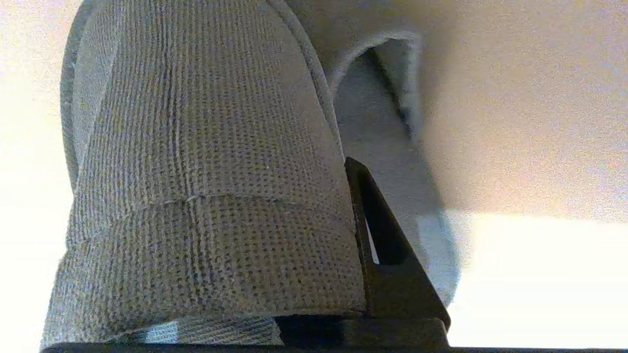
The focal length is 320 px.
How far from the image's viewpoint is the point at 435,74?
18.1 cm

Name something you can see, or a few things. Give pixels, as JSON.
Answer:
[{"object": "slippers", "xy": [211, 196]}]
